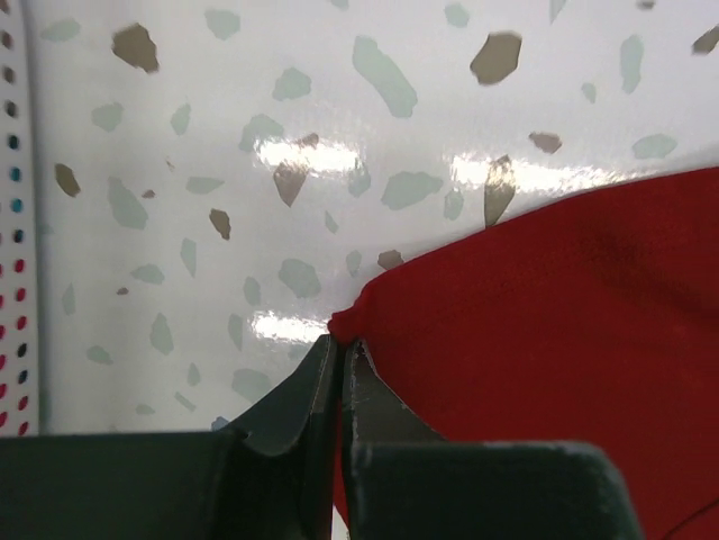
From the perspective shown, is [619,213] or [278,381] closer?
[619,213]

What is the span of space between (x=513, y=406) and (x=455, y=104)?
112 mm

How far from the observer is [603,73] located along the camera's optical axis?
146 mm

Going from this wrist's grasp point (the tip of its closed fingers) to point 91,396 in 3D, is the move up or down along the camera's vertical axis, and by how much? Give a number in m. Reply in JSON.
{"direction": "down", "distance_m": 0.029}

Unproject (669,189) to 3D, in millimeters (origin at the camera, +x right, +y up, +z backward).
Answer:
(101, 28, -144)

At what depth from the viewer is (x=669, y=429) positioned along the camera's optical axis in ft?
0.52

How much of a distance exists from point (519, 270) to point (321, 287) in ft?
0.24

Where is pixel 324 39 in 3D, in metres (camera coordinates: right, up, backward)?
(-0.015, 0.082, -0.153)

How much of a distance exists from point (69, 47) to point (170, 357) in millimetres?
125

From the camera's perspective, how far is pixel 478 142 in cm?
15.4

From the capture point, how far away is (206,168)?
0.17 metres

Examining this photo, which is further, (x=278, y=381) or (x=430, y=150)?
(x=278, y=381)

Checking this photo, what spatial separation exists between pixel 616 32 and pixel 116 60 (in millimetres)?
177

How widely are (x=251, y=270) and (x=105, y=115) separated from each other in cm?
8.1

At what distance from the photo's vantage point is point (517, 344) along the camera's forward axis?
160 millimetres

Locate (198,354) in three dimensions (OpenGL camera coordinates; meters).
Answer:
(-0.069, -0.033, -0.180)

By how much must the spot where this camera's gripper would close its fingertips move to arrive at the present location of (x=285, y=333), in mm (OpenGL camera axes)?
(-24, 1, -26)

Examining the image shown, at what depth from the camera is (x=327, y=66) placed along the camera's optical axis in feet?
0.51

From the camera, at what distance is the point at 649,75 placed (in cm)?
14.4

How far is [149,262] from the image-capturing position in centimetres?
17.5

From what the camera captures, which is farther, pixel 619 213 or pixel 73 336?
pixel 73 336

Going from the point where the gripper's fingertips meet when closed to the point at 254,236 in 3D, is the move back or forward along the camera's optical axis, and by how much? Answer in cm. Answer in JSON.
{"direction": "forward", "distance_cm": 2.0}

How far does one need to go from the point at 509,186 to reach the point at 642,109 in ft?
0.16

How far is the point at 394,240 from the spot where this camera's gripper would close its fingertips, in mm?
44

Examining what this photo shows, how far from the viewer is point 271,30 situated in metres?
0.15
